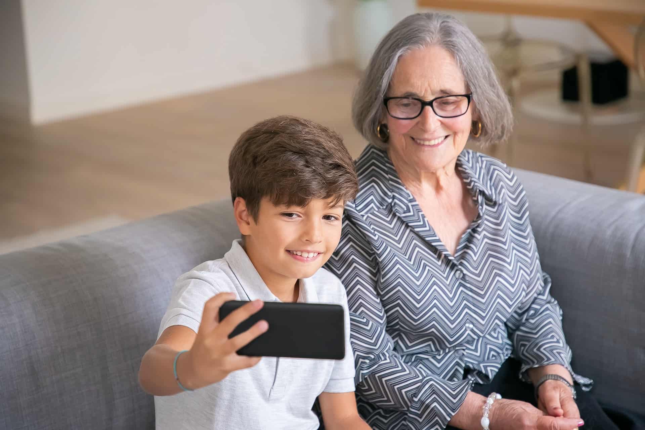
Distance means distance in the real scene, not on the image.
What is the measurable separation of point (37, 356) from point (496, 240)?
2.94 feet

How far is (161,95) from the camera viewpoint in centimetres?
545

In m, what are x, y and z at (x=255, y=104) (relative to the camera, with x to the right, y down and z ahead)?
(-0.46, -0.75, 5.18)

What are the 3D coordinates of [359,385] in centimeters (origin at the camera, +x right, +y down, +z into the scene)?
(7, 32, 142)

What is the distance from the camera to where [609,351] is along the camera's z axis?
1570 mm

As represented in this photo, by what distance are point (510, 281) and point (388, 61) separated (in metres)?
0.51

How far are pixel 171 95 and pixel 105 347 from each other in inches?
171

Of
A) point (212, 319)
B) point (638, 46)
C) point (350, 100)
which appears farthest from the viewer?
point (350, 100)

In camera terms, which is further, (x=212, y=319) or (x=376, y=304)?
(x=376, y=304)

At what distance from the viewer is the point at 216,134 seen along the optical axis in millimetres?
4602

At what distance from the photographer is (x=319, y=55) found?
6.29m

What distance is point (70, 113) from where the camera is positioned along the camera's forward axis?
5.04m

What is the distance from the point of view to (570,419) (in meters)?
1.36

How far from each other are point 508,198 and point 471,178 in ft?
0.35

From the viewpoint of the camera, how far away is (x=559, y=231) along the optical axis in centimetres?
165

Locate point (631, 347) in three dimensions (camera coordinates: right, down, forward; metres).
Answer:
(0.63, 0.27, 1.54)

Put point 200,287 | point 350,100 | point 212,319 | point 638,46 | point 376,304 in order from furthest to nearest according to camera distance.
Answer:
point 350,100 → point 638,46 → point 376,304 → point 200,287 → point 212,319

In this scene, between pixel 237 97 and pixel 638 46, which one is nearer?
pixel 638 46

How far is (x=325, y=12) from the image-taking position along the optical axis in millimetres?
6246

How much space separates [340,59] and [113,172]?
114 inches

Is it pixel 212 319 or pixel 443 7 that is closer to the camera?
pixel 212 319

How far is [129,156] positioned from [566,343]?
3.16 m

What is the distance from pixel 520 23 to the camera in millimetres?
5621
